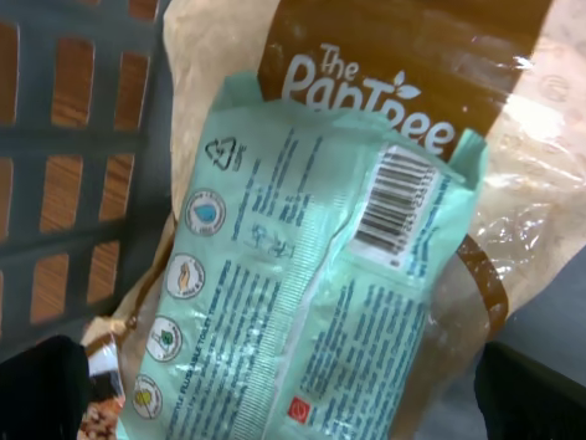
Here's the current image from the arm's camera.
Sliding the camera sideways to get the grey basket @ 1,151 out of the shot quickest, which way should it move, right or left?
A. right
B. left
A. right
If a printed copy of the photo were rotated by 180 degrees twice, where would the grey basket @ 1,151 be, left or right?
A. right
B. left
B. left
